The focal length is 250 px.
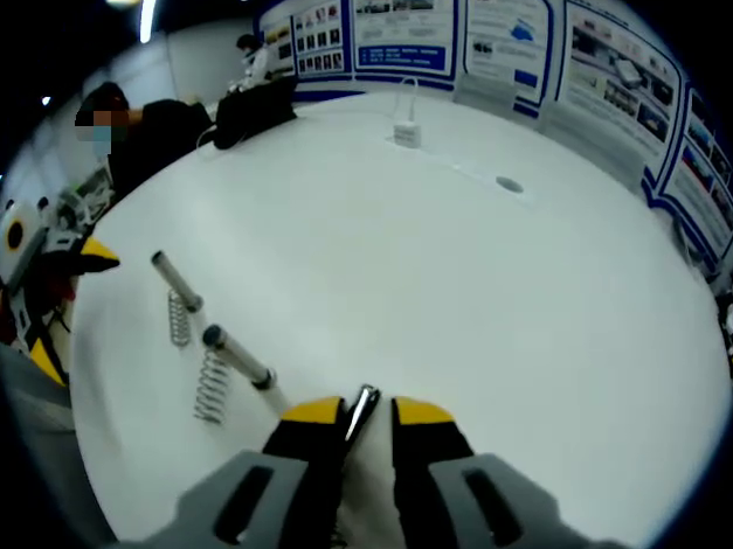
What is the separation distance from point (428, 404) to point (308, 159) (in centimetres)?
33.9

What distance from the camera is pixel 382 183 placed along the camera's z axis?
0.867 ft

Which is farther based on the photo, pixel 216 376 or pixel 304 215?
pixel 304 215

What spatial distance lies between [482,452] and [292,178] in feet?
1.078

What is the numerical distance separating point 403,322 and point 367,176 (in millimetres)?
194

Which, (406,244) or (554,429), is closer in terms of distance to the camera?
(554,429)

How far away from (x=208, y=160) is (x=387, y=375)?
0.523 metres

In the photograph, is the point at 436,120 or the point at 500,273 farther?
the point at 436,120

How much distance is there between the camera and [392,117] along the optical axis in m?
0.489

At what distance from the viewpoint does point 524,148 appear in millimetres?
404

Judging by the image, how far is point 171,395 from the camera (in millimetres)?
113

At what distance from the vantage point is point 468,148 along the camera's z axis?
357 millimetres

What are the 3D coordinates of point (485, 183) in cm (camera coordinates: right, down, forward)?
(15.0, -11.6, 27.2)

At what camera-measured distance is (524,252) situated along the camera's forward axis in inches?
7.50

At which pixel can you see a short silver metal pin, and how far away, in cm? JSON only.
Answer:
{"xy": [362, 404], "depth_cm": 11.2}

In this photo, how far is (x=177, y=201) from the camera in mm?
288

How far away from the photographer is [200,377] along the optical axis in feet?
0.410

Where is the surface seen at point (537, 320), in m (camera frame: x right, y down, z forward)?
(0.124, 0.033, 0.146)
